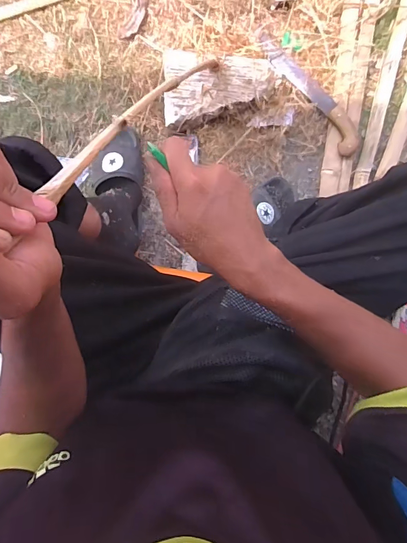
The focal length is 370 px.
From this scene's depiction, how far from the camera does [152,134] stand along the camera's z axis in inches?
29.72

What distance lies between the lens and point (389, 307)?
0.461m

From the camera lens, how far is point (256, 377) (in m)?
0.375

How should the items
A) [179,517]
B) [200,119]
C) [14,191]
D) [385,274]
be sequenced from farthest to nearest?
[200,119] > [385,274] > [179,517] > [14,191]

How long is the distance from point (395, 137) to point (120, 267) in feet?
2.140

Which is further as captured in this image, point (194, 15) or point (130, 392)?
point (194, 15)

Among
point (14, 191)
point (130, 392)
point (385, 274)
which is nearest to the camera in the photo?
point (14, 191)

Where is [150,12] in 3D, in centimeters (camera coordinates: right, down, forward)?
(-10.8, -52.6, 75.0)

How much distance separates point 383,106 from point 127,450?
77.7 cm

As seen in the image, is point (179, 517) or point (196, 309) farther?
point (196, 309)

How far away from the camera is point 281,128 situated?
29.61 inches

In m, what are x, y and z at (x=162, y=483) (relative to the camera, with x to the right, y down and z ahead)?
(-0.030, 0.154, 0.270)

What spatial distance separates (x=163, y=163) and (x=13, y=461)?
10.94 inches

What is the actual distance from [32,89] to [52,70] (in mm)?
59

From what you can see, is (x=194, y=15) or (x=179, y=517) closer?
(x=179, y=517)

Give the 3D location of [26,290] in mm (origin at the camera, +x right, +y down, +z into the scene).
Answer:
(-77, 8, 160)

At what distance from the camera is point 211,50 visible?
2.221 ft

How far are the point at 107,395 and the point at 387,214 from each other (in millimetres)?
394

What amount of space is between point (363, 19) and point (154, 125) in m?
0.466

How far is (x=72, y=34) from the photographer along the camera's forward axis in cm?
75.6

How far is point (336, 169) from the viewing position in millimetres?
751

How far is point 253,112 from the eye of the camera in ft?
2.420

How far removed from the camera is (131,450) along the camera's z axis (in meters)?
0.312
